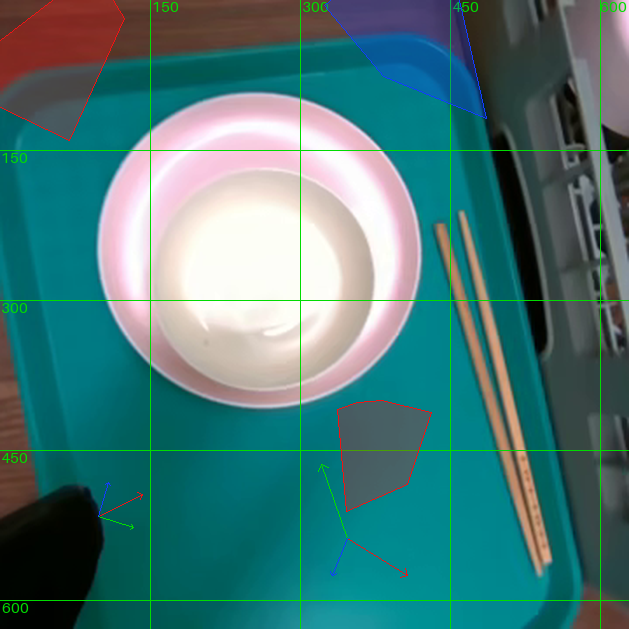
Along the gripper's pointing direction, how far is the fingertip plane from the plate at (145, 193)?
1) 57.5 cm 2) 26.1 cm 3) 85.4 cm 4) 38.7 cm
2
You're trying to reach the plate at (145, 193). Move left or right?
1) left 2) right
1
